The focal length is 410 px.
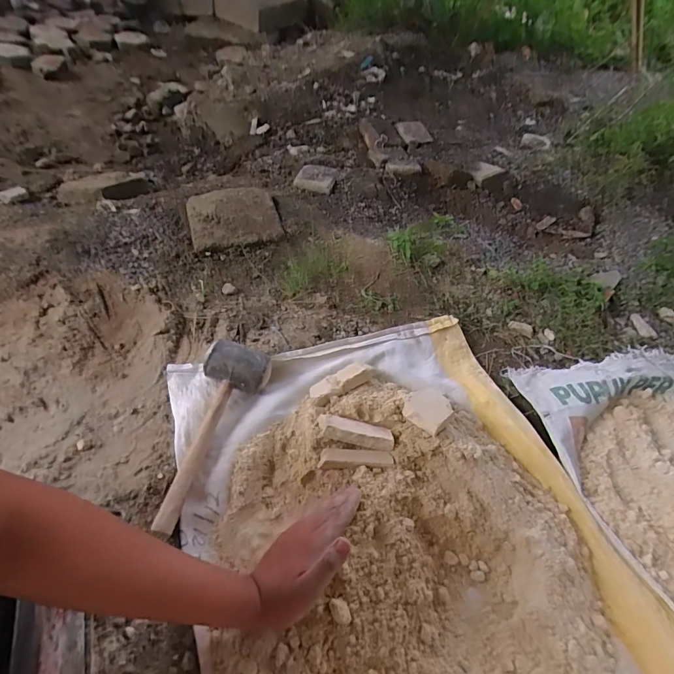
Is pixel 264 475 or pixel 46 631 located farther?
pixel 264 475

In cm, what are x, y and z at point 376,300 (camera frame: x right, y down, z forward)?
(8.2, -7.6, 84.5)

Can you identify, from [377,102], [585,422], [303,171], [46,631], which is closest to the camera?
[46,631]

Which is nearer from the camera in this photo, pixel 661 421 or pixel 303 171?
pixel 661 421

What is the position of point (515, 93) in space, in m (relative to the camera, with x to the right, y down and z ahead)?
(0.850, -1.161, 1.943)

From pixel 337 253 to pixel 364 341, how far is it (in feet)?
0.862

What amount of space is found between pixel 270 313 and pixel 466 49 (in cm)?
214.4

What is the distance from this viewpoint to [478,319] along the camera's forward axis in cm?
86.3

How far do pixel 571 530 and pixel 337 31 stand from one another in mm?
2460

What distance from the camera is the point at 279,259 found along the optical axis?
35.52 inches

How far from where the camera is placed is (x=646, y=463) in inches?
25.03

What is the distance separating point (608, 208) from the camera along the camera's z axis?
118.7 centimetres

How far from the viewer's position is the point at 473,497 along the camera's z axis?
1.826 feet

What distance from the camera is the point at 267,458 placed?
591mm

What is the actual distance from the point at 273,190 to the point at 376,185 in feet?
0.929

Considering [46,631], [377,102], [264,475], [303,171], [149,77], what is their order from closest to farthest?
[46,631], [264,475], [303,171], [377,102], [149,77]

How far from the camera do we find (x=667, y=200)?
3.993 ft

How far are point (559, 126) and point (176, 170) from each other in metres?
1.603

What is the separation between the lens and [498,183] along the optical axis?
127.4 centimetres

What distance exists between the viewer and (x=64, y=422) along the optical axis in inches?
24.72

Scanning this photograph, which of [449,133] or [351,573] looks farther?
[449,133]

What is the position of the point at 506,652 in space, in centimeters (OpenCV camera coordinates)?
(19.5, 36.2, 46.8)

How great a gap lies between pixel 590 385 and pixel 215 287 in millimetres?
724
